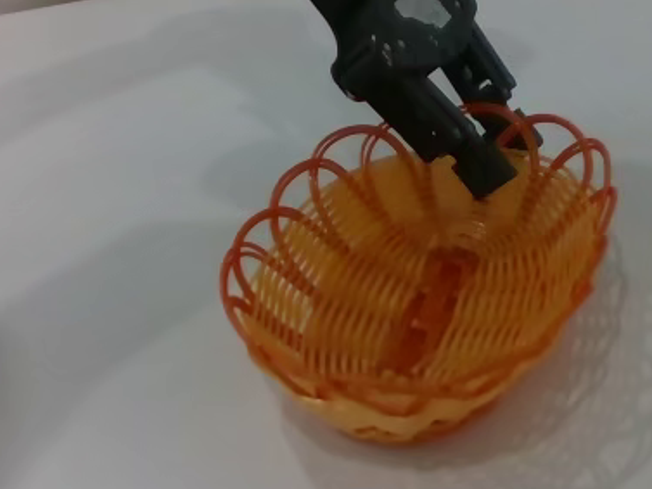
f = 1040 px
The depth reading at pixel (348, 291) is 0.425 m.
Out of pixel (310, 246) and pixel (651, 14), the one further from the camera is pixel (651, 14).
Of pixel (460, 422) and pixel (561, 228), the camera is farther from pixel (561, 228).
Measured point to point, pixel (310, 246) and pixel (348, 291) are 0.032 m apart.
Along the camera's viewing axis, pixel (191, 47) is 0.684 m out.
